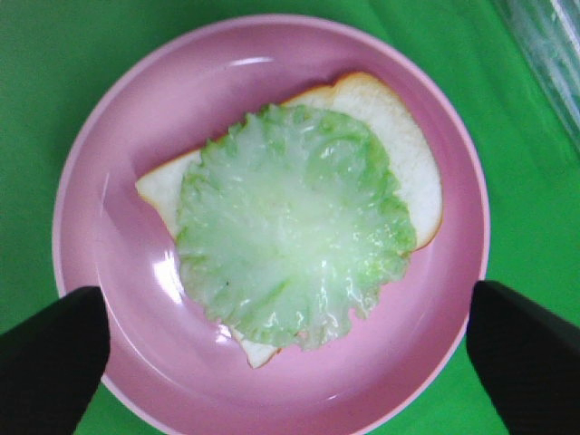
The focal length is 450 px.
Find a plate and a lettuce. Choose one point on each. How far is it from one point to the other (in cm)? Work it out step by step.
Plate: at (176, 367), depth ~ 22.8 cm
Lettuce: at (296, 228), depth ~ 21.2 cm
Difference across the image ~ 9.4 cm
Depth difference = 22.8 - 21.2 = 1.6 cm
Distance = sqrt(difference across the image**2 + depth difference**2) = sqrt(9.4**2 + 1.6**2) = 9.5 cm
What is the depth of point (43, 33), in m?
0.213
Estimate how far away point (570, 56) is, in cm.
22.8
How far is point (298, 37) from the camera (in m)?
0.210
